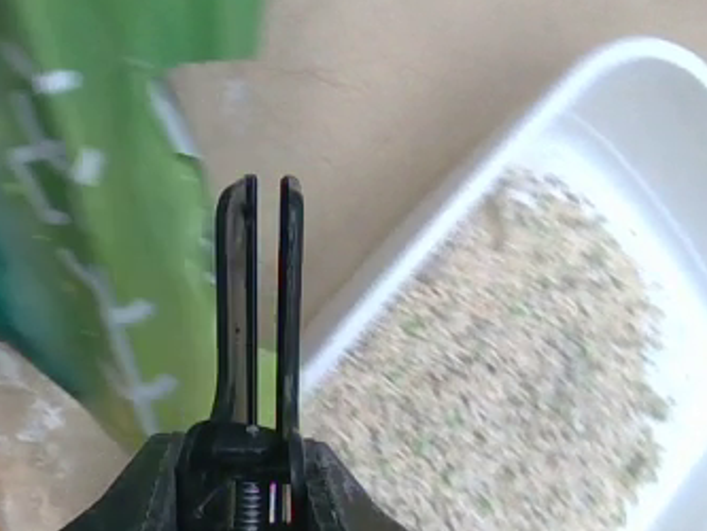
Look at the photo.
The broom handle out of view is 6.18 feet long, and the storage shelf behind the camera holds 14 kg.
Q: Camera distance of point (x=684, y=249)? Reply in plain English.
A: I'd say 47.7 cm.
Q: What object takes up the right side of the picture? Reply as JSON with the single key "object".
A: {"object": "plastic tray holding loose granules"}
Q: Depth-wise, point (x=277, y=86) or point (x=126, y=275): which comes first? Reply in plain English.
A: Point (x=126, y=275) is closest.
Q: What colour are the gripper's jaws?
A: Black
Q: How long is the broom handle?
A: 6.18 feet
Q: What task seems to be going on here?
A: Probably filling or tending a tray of granules
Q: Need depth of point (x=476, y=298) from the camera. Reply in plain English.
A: I'd estimate 42.5 cm.
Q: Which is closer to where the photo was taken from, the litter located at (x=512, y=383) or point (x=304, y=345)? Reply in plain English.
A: Point (x=304, y=345) is nearer the lens.
